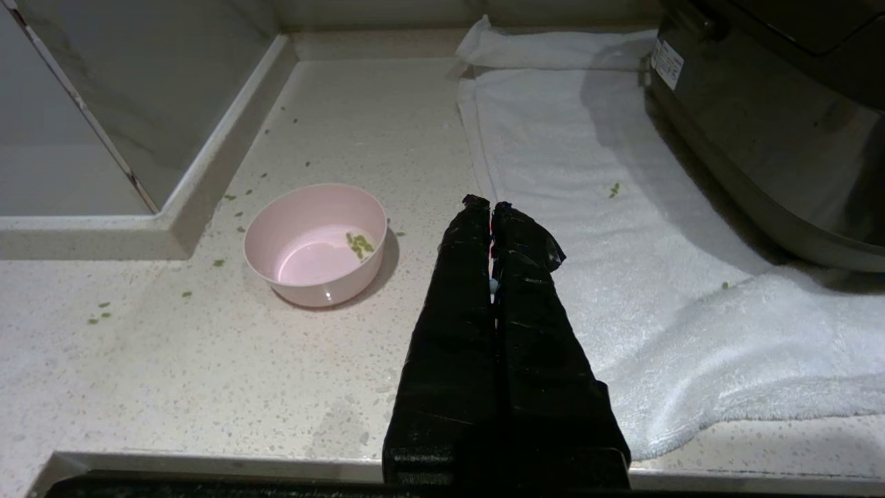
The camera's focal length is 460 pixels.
Question: What gripper opening do I need for the pink bowl?
Answer: 11.6 cm

Question: distance camera the pink bowl
Answer: 40.9 cm

